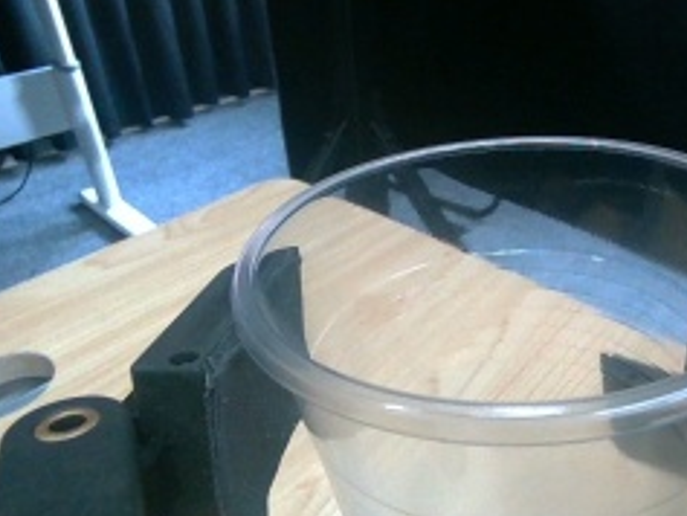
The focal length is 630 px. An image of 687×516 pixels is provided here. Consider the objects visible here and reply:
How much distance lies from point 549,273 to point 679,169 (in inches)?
1.72

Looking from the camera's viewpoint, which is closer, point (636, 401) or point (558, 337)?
point (636, 401)

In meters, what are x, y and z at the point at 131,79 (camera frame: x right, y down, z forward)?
(-0.664, -0.571, 2.159)

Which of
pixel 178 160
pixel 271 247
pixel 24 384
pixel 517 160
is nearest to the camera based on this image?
pixel 271 247

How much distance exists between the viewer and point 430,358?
0.143m

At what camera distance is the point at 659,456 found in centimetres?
6.2

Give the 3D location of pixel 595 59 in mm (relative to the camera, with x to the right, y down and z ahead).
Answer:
(458, -362, 1095)

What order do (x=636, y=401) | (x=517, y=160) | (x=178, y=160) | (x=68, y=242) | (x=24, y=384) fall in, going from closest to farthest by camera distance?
(x=636, y=401), (x=517, y=160), (x=24, y=384), (x=68, y=242), (x=178, y=160)

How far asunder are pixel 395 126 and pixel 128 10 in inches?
42.26

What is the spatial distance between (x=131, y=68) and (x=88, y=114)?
1.972 feet

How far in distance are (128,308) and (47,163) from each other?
1848 millimetres

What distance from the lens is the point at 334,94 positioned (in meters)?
1.427

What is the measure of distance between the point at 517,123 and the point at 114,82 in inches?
54.85

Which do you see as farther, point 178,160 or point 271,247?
point 178,160

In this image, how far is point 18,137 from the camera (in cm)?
159.9

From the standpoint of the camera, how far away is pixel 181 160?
202.7 centimetres

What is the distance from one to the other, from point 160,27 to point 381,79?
102.4 centimetres

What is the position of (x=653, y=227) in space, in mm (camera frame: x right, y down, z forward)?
(57, -6, 110)

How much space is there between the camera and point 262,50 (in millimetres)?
2476

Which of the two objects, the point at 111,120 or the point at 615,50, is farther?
the point at 111,120

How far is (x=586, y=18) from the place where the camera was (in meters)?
1.084

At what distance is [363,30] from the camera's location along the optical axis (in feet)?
4.333

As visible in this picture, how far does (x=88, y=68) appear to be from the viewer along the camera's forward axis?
2.064m
